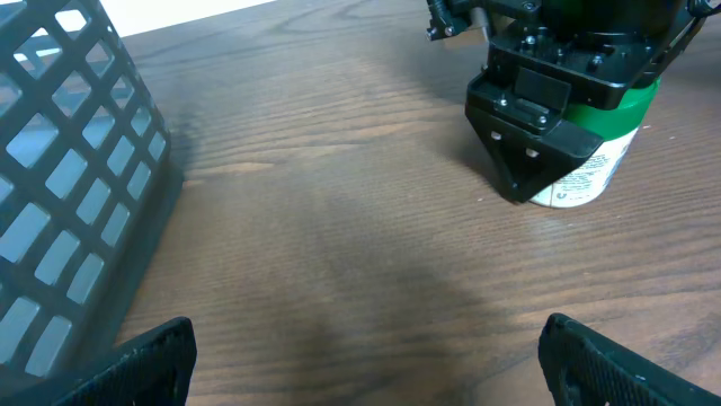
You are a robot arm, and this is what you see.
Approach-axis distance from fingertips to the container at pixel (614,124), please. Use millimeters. 114
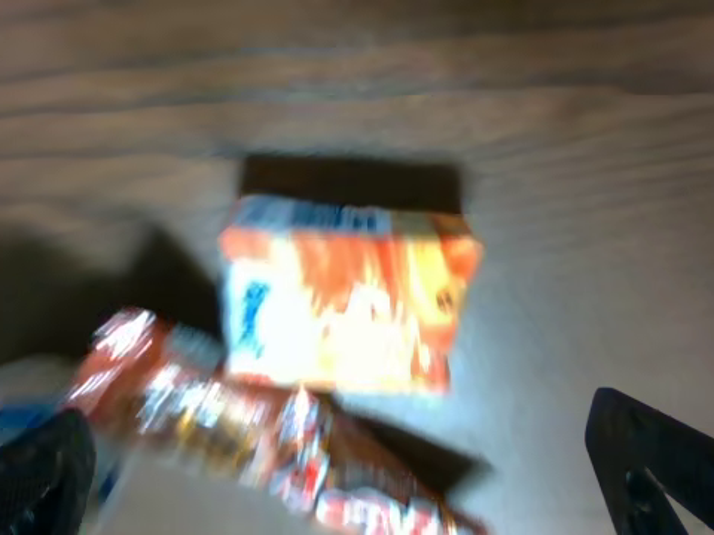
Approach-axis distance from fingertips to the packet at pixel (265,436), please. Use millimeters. 51
